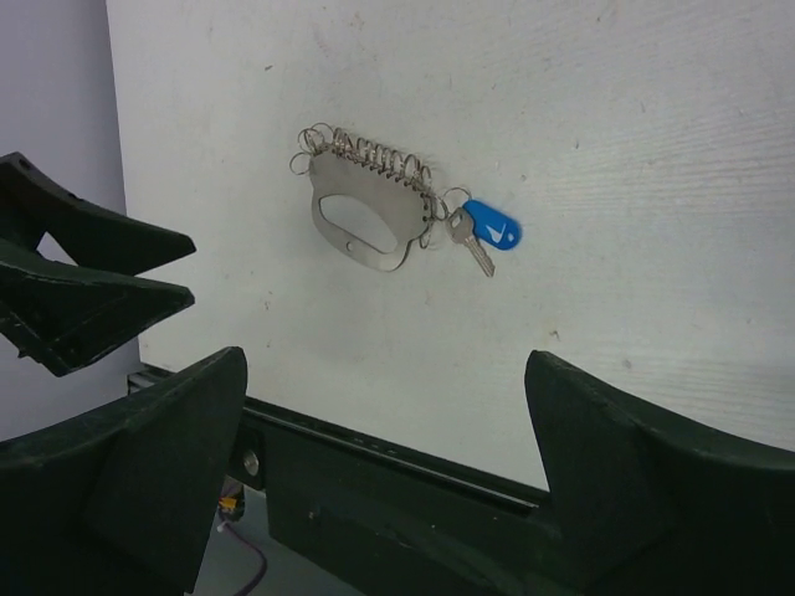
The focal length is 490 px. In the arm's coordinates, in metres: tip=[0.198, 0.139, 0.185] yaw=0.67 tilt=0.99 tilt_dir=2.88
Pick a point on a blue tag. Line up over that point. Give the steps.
Blue tag: pixel (495, 229)
Going straight down, the gripper lands at: (604, 299)
Gap right in the picture ≈ -0.072 m
Gap up in the picture ≈ 0.041 m
Picture right, in the arm's axes = (cos(yaw), sin(yaw)) = (cos(0.67), sin(0.67)) = (0.784, 0.621)
Picture up, in the arm's axes = (-sin(yaw), cos(yaw)) = (-0.621, 0.784)
Move = gap right × picture right + gap up × picture up = -0.072 × (0.784, 0.621) + 0.041 × (-0.621, 0.784) = (-0.082, -0.013) m
New position = tip + move = (0.198, 0.139) + (-0.082, -0.013) = (0.116, 0.126) m
Length of the move = √((-0.082)² + (-0.013)²) = 0.083 m
Lined up before the move (within 0.02 m)? 0.083 ≥ 0.02, so no
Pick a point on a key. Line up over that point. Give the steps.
Key: pixel (460, 222)
Going straight down, the gripper lands at: (604, 299)
Gap right in the picture ≈ -0.100 m
Gap up in the picture ≈ 0.045 m
Picture right, in the arm's axes = (cos(yaw), sin(yaw)) = (cos(0.67), sin(0.67)) = (0.784, 0.621)
Picture up, in the arm's axes = (-sin(yaw), cos(yaw)) = (-0.621, 0.784)
Move = gap right × picture right + gap up × picture up = -0.100 × (0.784, 0.621) + 0.045 × (-0.621, 0.784) = (-0.106, -0.027) m
New position = tip + move = (0.198, 0.139) + (-0.106, -0.027) = (0.092, 0.112) m
Length of the move = √((-0.106)² + (-0.027)²) = 0.109 m
Lined up before the move (within 0.02 m)? 0.109 ≥ 0.02, so no
